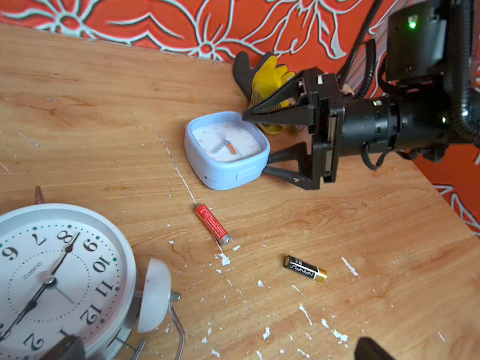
Image-frame direction for moving the black-gold battery at pixel (294, 263) into line with the gripper: left or right?
left

Would driving the gripper straight ahead miss the light blue alarm by a margin greater than 20 millimetres? Write 1 for yes and 0 for no.
0

To get to the light blue alarm, what vertical direction in the photo does the black-gold battery at pixel (294, 263) need to move in?
up

To reach the red battery at pixel (204, 214) in this image, which way should the light blue alarm go vertically?
down

Compared with the red battery at pixel (204, 214), which side is the black-gold battery at pixel (294, 263) on in the image, left or right?
right

